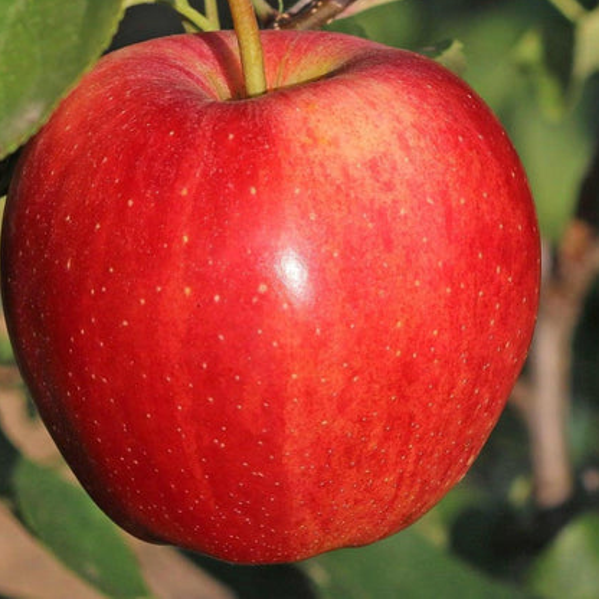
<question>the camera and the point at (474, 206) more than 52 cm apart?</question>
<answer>Nope.</answer>
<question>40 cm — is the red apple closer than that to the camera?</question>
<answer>Yep.</answer>
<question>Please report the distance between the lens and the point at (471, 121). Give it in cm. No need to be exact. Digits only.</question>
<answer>27</answer>
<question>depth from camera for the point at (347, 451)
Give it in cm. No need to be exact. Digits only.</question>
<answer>26</answer>
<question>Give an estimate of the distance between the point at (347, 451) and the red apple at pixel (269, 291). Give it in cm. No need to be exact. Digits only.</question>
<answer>3</answer>
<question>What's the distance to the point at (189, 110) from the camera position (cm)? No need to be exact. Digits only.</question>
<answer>26</answer>
